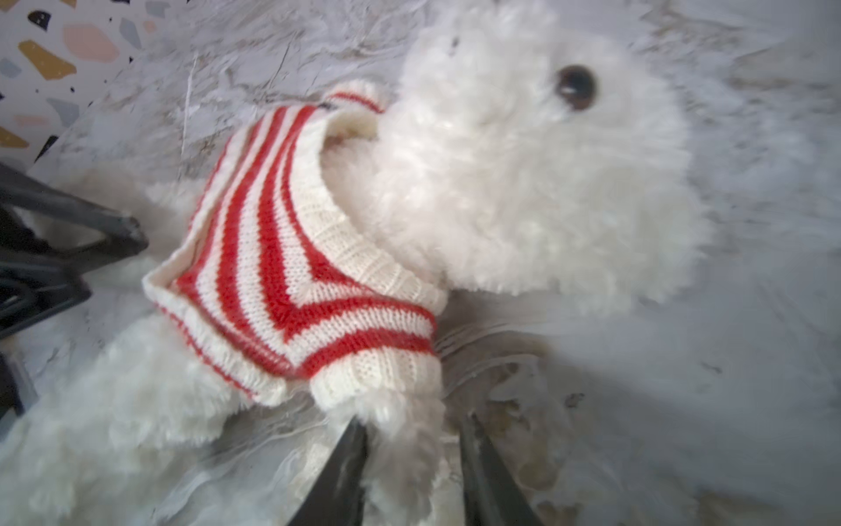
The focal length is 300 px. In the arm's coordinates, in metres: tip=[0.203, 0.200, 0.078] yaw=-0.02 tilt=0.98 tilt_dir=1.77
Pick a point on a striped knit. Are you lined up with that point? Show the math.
Striped knit: at (284, 296)
Where the gripper would land, going straight down: (410, 428)
Gap right in the picture ~ -0.044 m
Gap up in the picture ~ 0.041 m
Picture right, in the arm's axes = (cos(yaw), sin(yaw)) = (cos(-0.02), sin(-0.02)) = (1.000, -0.020)
Picture up, in the arm's axes = (-sin(yaw), cos(yaw)) = (0.020, 1.000)
Move = gap right * picture right + gap up * picture up = -0.044 * (1.000, -0.020) + 0.041 * (0.020, 1.000) = (-0.043, 0.042) m
New position = tip + move = (0.203, 0.200) + (-0.043, 0.042) = (0.160, 0.242) m
Distance to move = sqrt((-0.043)**2 + 0.042**2) = 0.060 m
Lined up (within 0.02 m)? 0.060 >= 0.02, so no
